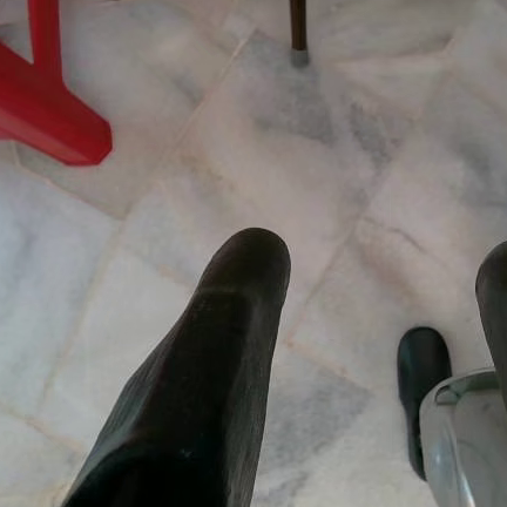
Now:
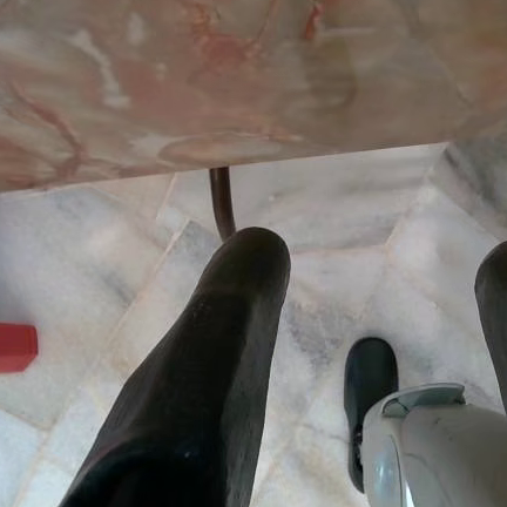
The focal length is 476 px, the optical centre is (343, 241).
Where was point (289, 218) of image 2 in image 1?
[351, 27]
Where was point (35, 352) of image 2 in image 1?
[110, 148]
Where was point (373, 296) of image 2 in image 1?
[432, 99]
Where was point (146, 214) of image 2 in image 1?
[213, 21]
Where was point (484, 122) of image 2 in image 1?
out of view
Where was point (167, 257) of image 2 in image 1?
[233, 62]
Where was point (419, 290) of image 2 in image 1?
[476, 95]
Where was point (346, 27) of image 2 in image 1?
out of view
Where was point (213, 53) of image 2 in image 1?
out of view
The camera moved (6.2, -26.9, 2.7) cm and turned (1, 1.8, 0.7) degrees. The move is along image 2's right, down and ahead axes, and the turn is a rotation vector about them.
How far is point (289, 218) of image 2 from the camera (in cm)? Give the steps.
In image 1: (351, 27)
Lens distortion: small
Without the rotation = (351, 27) rotated by (-1, -1.8, -0.7) degrees = (333, 37)
Shift in y = 37 − 218 = -181 px
Pixels from centre = 37 − 241 = -204 px
Depth = (focal length × move down − pixels from centre × move ahead) ÷ shift = (476 × (-26.9) − (-204) × 2.7) ÷ (-181) = (-12804.4 − (-550.8)) ÷ (-181) = -12253.6 ÷ (-181) = 67.7 cm
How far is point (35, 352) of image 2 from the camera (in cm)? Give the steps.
In image 1: (110, 148)
Lens distortion: small
Without the rotation = (110, 148) rotated by (-1, -1.8, -0.7) degrees = (91, 158)
Shift in y = 158 − 352 = -194 px
Pixels from centre = 158 − 241 = -83 px
Depth = (focal length × move down − pixels from centre × move ahead) ÷ shift = (476 × (-26.9) − (-83) × 2.7) ÷ (-194) = (-12804.4 − (-224.1)) ÷ (-194) = -12580.3 ÷ (-194) = 64.8 cm
